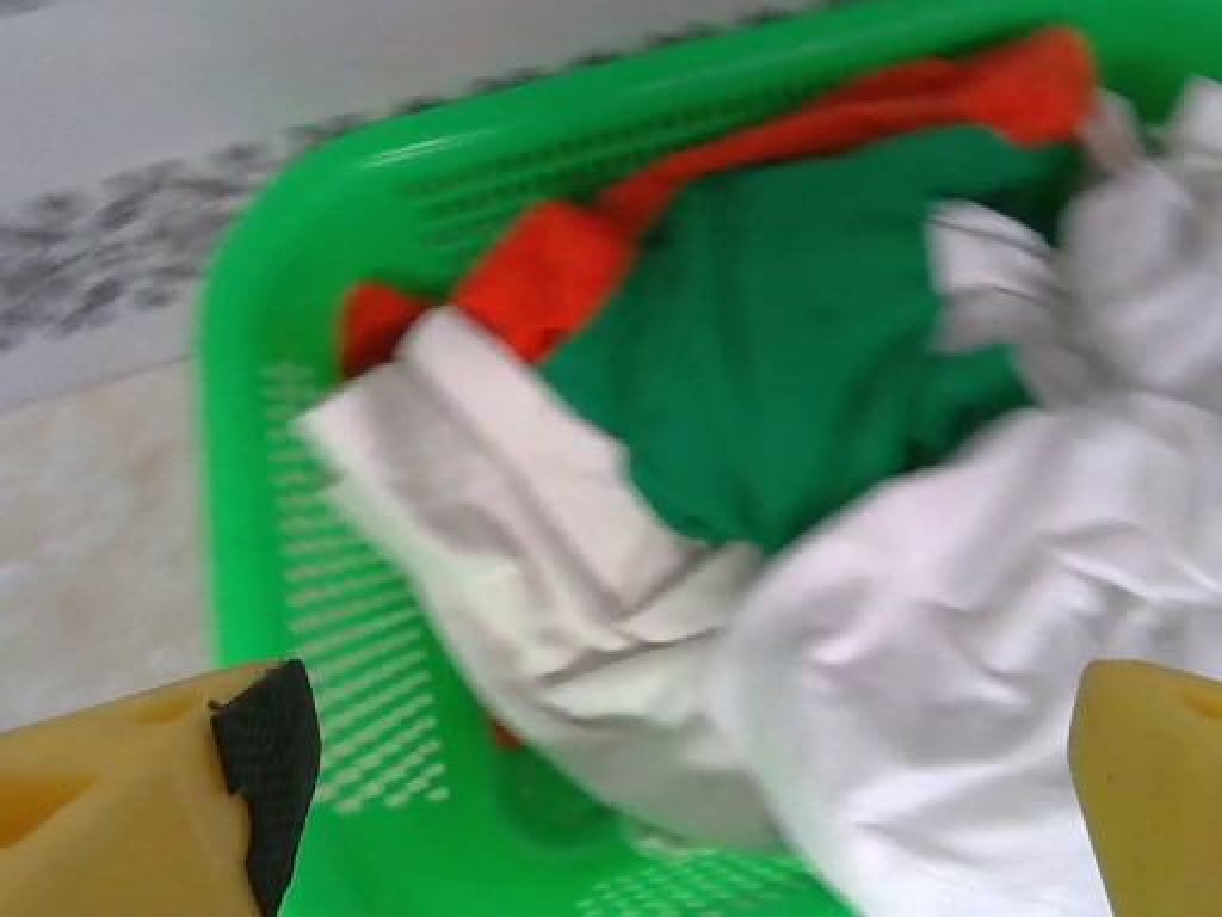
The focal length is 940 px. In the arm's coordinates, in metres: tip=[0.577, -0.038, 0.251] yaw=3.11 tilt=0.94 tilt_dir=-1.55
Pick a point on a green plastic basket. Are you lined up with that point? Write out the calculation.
Green plastic basket: at (430, 822)
Where the gripper would land if lowered straight down: (735, 794)
Offset right in the picture ≈ -0.089 m
Offset up in the picture ≈ -0.006 m
Picture right, in the arm's axes = (cos(yaw), sin(yaw)) = (cos(3.11), sin(3.11)) = (-1.000, 0.032)
Picture up, in the arm's axes = (-sin(yaw), cos(yaw)) = (-0.032, -1.000)
Move = offset right × picture right + offset up × picture up = -0.089 × (-1.000, 0.032) + (-0.006) × (-0.032, -1.000) = (0.089, 0.003) m
Goal = tip + move = (0.577, -0.038) + (0.089, 0.003) = (0.666, -0.035) m
Length of the move = √(0.089² + 0.003²) = 0.089 m
Lined up (within 0.02 m)? 0.089 ≥ 0.02, so no
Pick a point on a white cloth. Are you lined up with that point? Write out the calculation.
White cloth: at (578, 612)
Where the gripper would land if lowered straight down: (735, 794)
Offset right in the picture ≈ -0.048 m
Offset up in the picture ≈ 0.054 m
Picture right, in the arm's axes = (cos(yaw), sin(yaw)) = (cos(3.11), sin(3.11)) = (-1.000, 0.032)
Picture up, in the arm's axes = (-sin(yaw), cos(yaw)) = (-0.032, -1.000)
Move = offset right × picture right + offset up × picture up = -0.048 × (-1.000, 0.032) + 0.054 × (-0.032, -1.000) = (0.046, -0.056) m
Goal = tip + move = (0.577, -0.038) + (0.046, -0.056) = (0.623, -0.094) m
Length of the move = √(0.046² + (-0.056)²) = 0.072 m
Lined up (within 0.02 m)? 0.072 ≥ 0.02, so no
